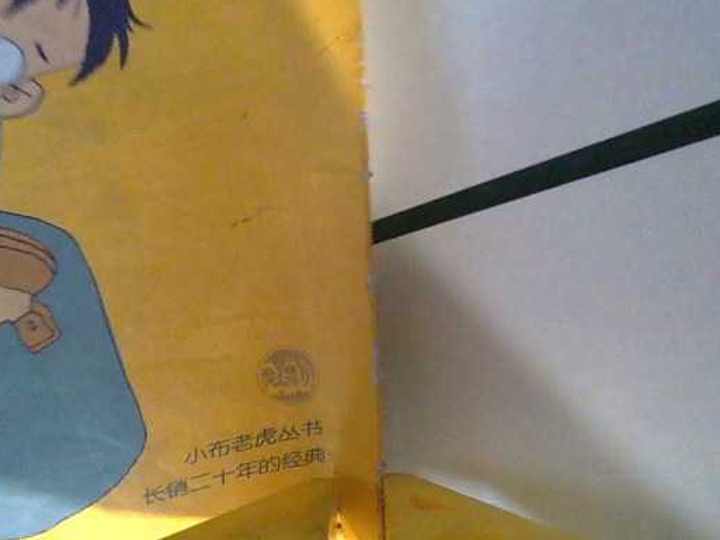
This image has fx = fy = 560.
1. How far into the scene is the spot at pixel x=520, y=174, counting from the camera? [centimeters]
About 8.2 cm
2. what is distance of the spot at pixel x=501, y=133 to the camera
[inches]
About 3.2 in
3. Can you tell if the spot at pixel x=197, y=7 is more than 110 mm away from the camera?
No
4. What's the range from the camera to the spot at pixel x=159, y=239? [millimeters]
About 87 mm
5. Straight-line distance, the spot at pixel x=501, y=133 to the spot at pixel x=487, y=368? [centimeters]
About 3.7 cm
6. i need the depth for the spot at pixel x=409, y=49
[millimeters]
About 89 mm
